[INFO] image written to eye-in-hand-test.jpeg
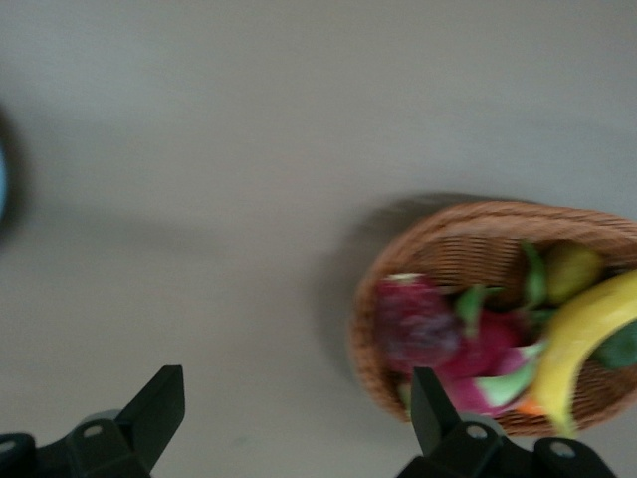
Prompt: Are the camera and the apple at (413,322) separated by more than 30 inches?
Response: No

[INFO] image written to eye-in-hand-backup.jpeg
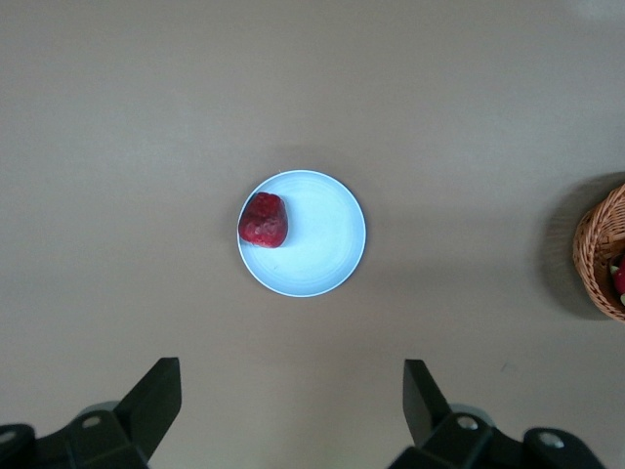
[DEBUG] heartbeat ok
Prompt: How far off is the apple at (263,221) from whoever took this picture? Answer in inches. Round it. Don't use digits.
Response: Twenty inches

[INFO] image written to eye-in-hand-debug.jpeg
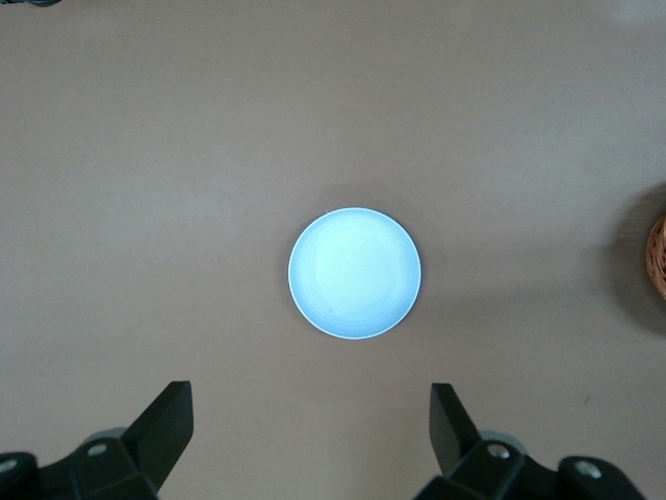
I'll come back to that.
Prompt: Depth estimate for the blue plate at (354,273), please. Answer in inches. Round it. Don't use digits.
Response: Twenty-five inches

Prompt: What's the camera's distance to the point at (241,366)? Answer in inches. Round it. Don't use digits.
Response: Twenty-six inches

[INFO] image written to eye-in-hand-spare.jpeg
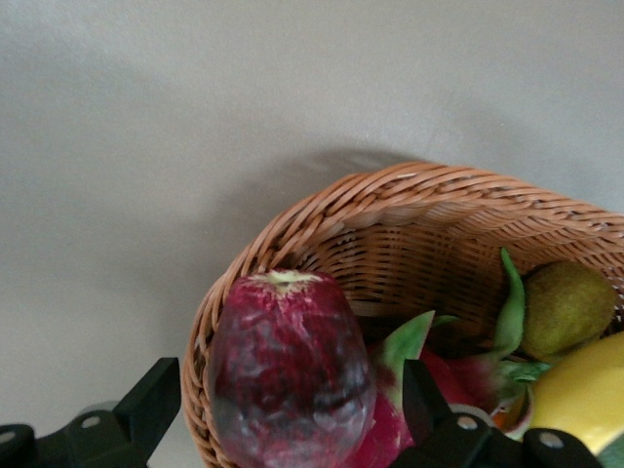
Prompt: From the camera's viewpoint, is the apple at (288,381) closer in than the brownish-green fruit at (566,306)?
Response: Yes

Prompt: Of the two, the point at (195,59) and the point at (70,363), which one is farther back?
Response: The point at (70,363)

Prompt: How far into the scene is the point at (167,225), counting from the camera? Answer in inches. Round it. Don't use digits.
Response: Nine inches

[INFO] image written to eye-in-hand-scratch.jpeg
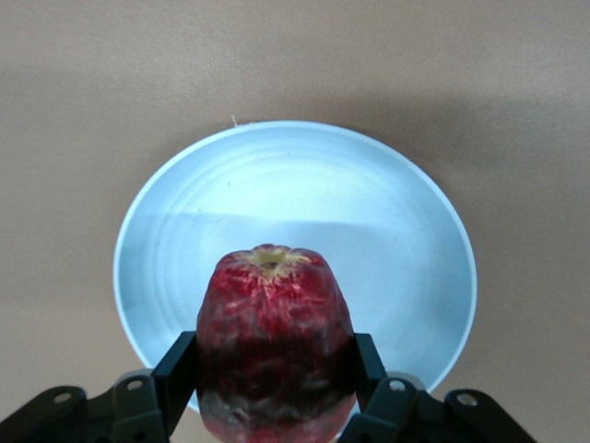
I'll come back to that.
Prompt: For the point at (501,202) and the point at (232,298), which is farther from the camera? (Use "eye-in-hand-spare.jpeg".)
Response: The point at (501,202)

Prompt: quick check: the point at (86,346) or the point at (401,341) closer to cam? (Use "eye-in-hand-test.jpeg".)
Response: The point at (401,341)

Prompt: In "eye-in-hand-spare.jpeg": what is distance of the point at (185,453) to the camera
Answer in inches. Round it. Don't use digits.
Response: Eleven inches

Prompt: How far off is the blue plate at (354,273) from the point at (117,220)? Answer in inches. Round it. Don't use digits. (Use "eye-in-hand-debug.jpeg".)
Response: Fifteen inches

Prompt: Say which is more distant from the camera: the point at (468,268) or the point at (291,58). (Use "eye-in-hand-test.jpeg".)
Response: The point at (468,268)

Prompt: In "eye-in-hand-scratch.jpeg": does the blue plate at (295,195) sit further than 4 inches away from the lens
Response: Yes

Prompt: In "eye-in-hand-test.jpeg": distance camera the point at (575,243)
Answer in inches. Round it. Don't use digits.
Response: Fifteen inches

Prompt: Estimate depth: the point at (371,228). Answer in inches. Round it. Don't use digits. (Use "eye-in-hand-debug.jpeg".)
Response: Twenty-four inches

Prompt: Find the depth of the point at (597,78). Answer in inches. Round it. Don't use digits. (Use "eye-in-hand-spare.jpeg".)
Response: Ten inches

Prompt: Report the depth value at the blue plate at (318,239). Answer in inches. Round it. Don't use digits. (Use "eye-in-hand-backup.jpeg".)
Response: Twenty-four inches

